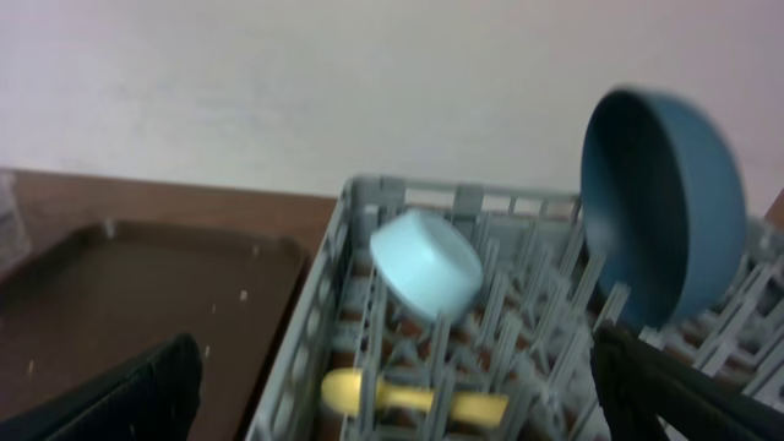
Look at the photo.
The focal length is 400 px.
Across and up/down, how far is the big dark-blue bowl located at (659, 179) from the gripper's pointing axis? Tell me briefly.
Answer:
You'd move 24.1 cm to the right and 4.4 cm down.
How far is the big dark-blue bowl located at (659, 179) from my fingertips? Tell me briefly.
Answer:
That's about 36.2 cm.
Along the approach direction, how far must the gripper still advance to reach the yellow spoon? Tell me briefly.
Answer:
About 14.9 cm.
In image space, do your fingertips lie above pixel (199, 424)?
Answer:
Yes.
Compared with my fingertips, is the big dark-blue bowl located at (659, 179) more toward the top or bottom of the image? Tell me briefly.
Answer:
The big dark-blue bowl located at (659, 179) is nearer the top of the image than the fingertips.
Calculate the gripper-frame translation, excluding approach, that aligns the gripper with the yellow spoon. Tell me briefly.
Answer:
Go 7.0 cm to the right and 19.4 cm down.
